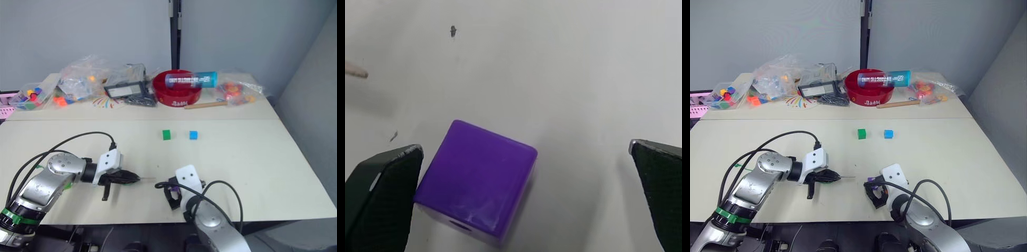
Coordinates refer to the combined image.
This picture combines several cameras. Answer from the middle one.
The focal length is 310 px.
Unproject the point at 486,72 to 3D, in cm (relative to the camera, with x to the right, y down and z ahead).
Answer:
(-1.2, -2.4, 13.6)

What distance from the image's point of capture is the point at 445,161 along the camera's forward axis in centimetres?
9.0

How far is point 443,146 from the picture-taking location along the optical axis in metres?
0.093

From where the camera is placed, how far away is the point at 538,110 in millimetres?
127

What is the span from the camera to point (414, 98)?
0.127 m

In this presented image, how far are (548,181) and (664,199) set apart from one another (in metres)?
0.040

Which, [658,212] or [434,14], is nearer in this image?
[658,212]

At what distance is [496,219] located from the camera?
0.082 metres

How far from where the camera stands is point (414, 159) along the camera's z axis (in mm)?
89

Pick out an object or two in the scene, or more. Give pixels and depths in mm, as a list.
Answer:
- purple block (476, 182): 87 mm

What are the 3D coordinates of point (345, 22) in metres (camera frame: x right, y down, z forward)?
(-0.083, -0.051, 0.146)

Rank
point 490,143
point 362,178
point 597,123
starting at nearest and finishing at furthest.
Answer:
point 362,178, point 490,143, point 597,123

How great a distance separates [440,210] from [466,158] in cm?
1.7

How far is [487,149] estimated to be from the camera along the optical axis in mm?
92

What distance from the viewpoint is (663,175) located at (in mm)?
86

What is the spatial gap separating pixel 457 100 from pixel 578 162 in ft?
0.181

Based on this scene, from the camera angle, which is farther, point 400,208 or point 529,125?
point 529,125

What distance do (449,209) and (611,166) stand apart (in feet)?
0.211
